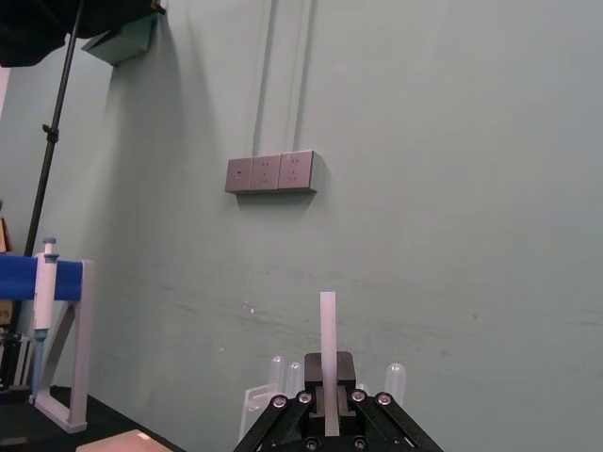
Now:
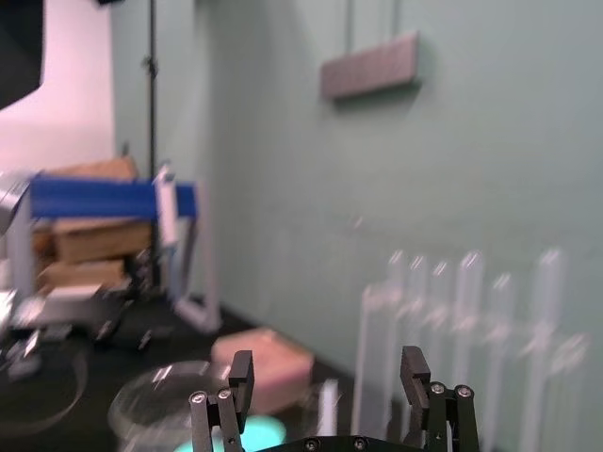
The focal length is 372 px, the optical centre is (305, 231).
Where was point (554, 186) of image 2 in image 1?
[417, 293]
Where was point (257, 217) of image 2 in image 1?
[147, 300]
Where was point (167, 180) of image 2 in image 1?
[48, 258]
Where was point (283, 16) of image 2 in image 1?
[197, 113]
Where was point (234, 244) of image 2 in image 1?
[116, 327]
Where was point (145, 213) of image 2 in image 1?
[14, 293]
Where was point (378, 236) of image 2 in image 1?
[269, 328]
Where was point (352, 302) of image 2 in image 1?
[239, 396]
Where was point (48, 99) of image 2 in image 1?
out of view
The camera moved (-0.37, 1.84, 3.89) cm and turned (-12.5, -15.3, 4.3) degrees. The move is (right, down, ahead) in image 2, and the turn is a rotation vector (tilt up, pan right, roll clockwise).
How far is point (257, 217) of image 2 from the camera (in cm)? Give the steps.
Same point in image 1: (147, 300)
Lens distortion: small
Without the rotation = (147, 300) rotated by (12.5, 15.3, -4.3) degrees = (259, 223)
Parallax in y = 223 − 217 = 6 px, too small to triangulate
Estimated depth ≈ 118.4 cm
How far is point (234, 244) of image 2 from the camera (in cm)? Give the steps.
Same point in image 1: (116, 327)
Lens distortion: small
Without the rotation = (116, 327) rotated by (12.5, 15.3, -4.3) degrees = (236, 248)
Parallax in y = 248 − 244 = 4 px, too small to triangulate
Estimated depth ≈ 130.3 cm
